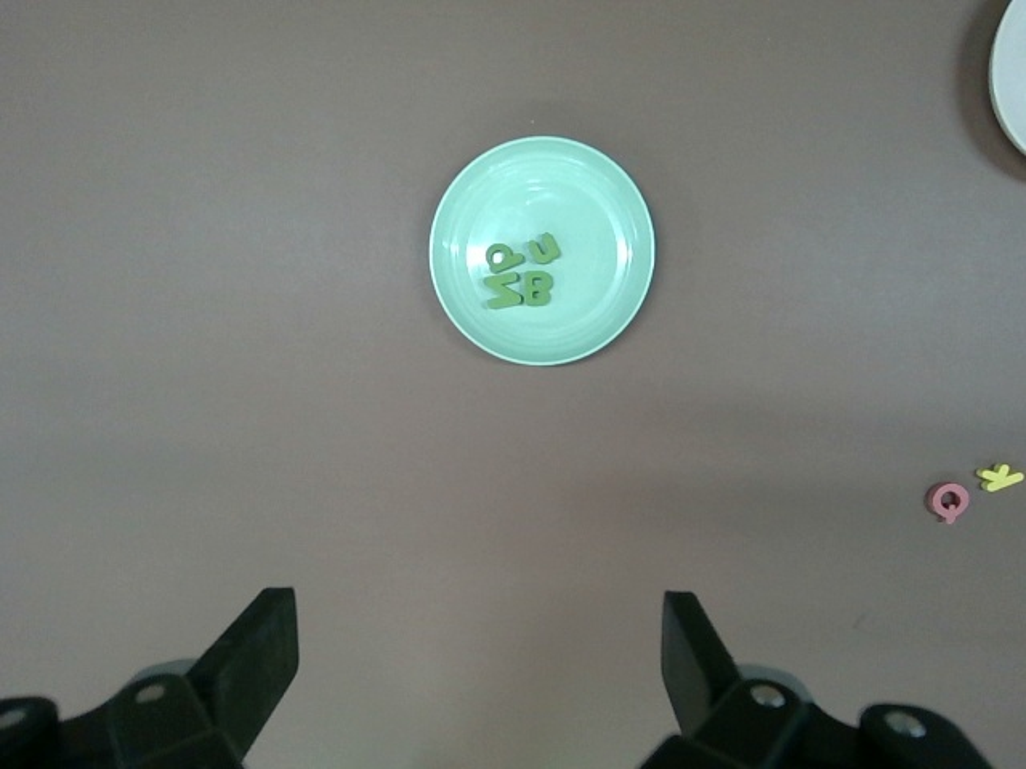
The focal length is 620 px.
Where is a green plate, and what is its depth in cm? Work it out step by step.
Location: (539, 199)
Endpoints: (541, 136), (541, 364)
Size in pixels = 364 - 136 = 228 px
True size ~ 19.9 cm
Distance from the camera = focal length * true size / size in pixels = 620 * 19.9 / 228 = 54.1 cm
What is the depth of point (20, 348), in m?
0.61
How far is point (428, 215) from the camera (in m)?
0.57
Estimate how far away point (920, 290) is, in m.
0.56
